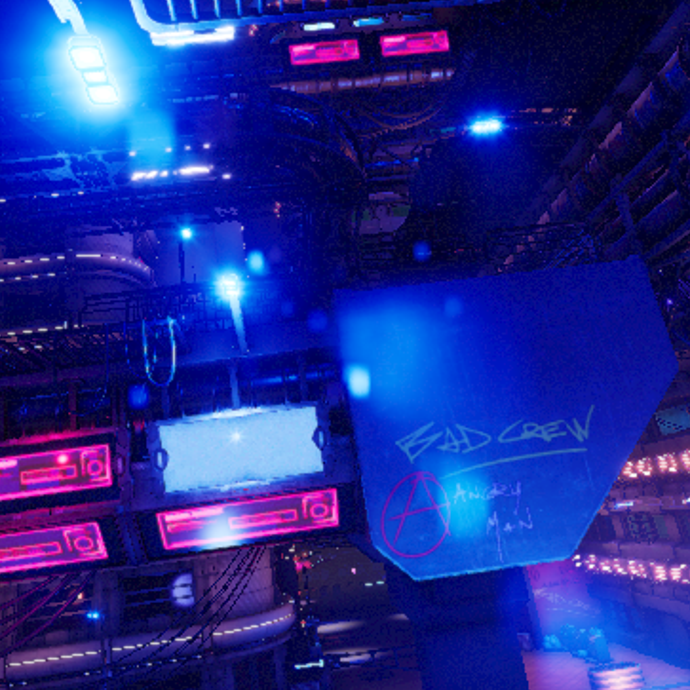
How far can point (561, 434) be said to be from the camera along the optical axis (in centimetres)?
1334

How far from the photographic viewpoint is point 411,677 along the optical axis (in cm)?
3465

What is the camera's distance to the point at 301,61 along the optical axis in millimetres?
49971

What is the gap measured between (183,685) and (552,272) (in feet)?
89.5

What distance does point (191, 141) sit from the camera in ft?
65.5

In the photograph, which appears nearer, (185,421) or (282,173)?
(185,421)

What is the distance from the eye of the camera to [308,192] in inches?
964

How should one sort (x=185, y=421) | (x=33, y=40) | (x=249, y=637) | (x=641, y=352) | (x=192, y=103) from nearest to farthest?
1. (x=185, y=421)
2. (x=641, y=352)
3. (x=249, y=637)
4. (x=192, y=103)
5. (x=33, y=40)

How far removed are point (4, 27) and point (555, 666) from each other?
80681 millimetres

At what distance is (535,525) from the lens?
12764 mm

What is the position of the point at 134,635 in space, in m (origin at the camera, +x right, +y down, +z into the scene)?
(-10.31, 14.00, 29.56)

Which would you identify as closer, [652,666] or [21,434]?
[21,434]

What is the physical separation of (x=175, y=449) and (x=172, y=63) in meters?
46.2

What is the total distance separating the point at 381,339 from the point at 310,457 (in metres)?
3.00

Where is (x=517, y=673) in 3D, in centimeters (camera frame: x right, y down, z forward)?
(396, 760, 1495)

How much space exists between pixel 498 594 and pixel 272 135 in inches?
609

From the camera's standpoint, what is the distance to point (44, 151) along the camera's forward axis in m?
19.4

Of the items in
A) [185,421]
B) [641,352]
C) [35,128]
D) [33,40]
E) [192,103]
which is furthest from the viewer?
[33,40]

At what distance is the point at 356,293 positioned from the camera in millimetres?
13817

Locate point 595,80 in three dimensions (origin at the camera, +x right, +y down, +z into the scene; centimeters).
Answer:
(676, -723, 1673)

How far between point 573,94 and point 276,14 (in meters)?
15.2

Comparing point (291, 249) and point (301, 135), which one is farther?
point (291, 249)

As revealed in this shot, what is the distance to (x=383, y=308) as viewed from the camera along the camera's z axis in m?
13.8
